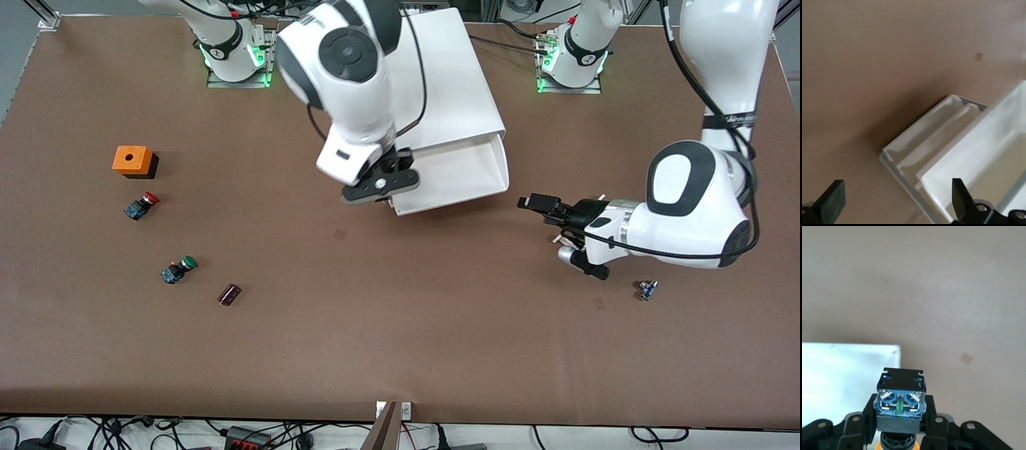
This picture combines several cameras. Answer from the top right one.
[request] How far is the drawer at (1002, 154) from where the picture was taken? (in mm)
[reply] Its depth is about 374 mm.
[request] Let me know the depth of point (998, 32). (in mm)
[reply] Looks like 582 mm.
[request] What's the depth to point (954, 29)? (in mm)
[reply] I'd say 471 mm.
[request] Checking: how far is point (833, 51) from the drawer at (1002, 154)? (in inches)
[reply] ~15.2 in
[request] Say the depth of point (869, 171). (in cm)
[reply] The camera is 46.0 cm from point (869, 171).
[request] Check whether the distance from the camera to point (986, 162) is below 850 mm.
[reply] yes
